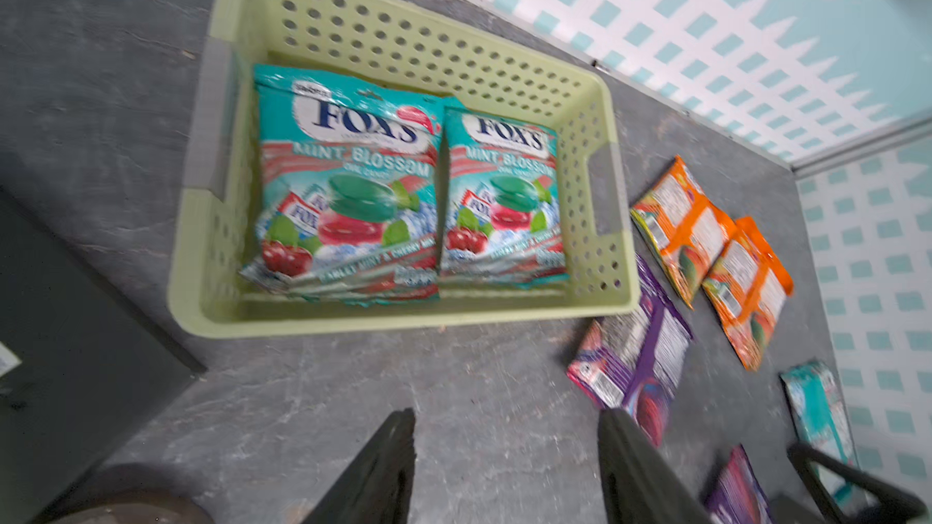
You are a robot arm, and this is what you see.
Taken left-right from the claw, the pale green basket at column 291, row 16 is located 14.6 cm to the left.
Looking through the camera, the pale green basket is about 24.1 cm away.
Aligning the fingers with the pale green basket, as seen in the wrist camera, takes a vertical move of 10.7 cm up.
